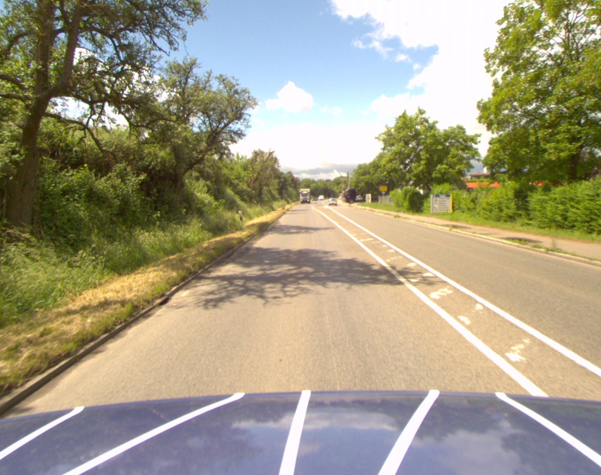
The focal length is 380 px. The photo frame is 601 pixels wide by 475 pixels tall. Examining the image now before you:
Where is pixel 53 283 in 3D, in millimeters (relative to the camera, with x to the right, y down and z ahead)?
(-4542, 812, 7190)

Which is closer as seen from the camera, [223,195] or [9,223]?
[9,223]

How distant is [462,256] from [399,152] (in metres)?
25.6

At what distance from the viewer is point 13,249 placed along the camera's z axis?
28.5ft

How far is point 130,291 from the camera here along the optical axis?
273 inches

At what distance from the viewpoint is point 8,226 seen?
8644mm

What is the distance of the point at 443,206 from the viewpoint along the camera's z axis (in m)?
27.9

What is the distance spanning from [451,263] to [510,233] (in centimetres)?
863

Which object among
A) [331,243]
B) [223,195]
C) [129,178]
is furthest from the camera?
[223,195]

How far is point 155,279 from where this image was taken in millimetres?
7560

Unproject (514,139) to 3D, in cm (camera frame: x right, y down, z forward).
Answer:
(1000, -457, 1713)

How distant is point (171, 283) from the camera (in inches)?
284

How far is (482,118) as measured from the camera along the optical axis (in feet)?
61.9

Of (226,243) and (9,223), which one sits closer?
(9,223)

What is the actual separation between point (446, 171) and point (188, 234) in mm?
24373

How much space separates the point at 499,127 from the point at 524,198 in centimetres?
368

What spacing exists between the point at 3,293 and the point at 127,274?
8.91 ft

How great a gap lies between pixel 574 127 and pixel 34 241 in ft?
60.9

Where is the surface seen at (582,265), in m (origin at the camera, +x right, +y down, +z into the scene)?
(6.75, 0.66, 9.04)

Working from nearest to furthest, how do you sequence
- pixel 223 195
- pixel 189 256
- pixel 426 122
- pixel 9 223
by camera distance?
pixel 9 223
pixel 189 256
pixel 223 195
pixel 426 122

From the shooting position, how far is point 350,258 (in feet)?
33.5

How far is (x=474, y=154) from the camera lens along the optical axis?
3175 cm

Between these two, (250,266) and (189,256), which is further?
(189,256)
